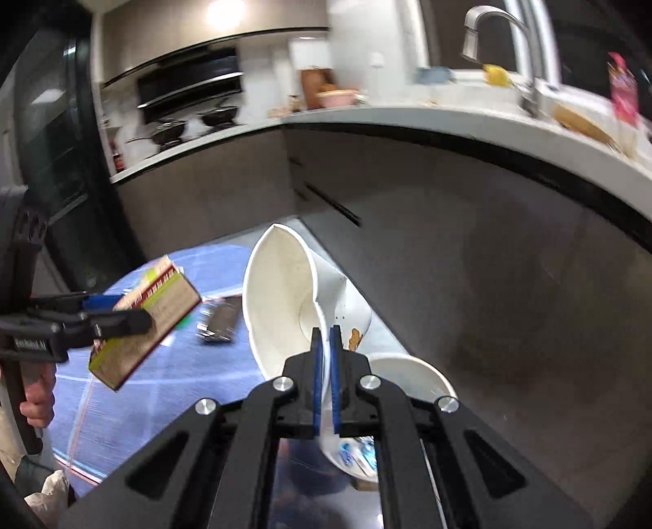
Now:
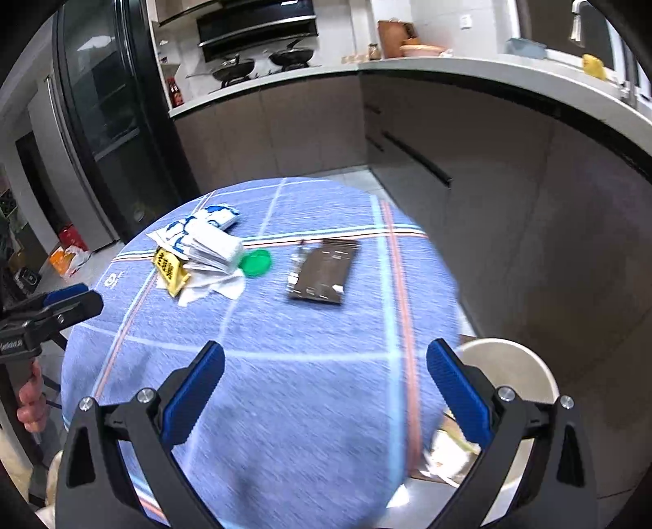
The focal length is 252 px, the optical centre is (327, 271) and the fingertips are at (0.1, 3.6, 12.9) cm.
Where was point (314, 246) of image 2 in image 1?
[218, 303]
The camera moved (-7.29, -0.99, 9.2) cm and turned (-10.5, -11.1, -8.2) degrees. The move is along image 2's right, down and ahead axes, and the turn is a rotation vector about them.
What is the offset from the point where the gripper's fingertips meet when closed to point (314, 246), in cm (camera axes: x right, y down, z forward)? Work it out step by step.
Match in image 1: (218, 303)
Lens distortion: too large to triangulate
Depth ≈ 26.2 cm
Right of the camera = (x - centre x) · depth / focal length = (314 - 327) · 26.2 / 252 = -1.4 cm
Down from the camera = (y - centre y) · depth / focal length = (246 - 271) · 26.2 / 252 = -2.6 cm
Offset = (right, down, depth) - fingertips = (-1.4, -2.6, 26.2) - (0.1, 3.6, 12.9) = (-1.5, -6.2, 13.3) cm
Would closing now pinch that exact spot? no
